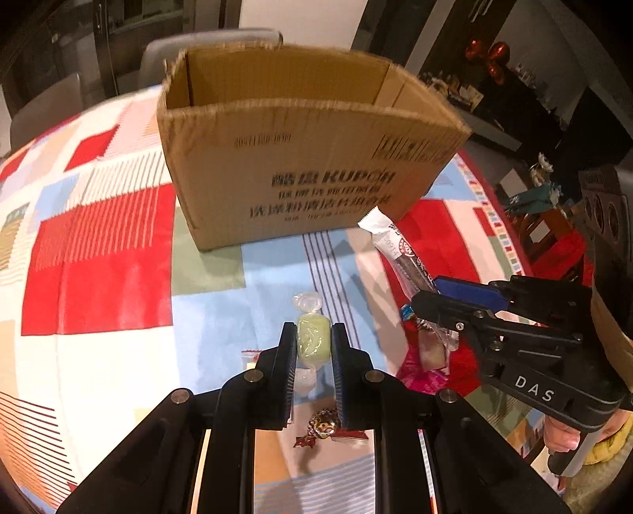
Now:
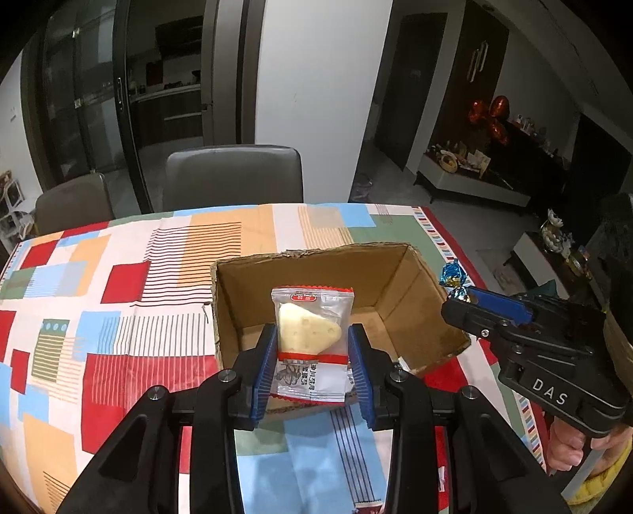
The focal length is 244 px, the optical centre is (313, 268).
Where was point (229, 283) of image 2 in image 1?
[195, 78]
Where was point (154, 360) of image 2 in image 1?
[105, 203]
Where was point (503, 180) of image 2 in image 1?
[495, 119]
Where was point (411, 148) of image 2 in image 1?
hidden
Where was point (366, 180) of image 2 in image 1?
hidden
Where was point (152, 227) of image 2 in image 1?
[124, 103]
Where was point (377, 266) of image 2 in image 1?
[356, 82]
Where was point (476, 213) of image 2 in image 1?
[463, 144]
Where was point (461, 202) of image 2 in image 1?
hidden
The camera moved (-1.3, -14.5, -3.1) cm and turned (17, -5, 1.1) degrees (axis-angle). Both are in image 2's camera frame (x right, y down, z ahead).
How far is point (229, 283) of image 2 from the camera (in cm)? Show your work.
Same point in image 1: (195, 78)
Lens distortion: too large to triangulate
Estimated depth: about 25.1 cm
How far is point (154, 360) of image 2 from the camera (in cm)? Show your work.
Same point in image 1: (105, 203)
Lens distortion: too large to triangulate
Estimated depth: about 28.6 cm
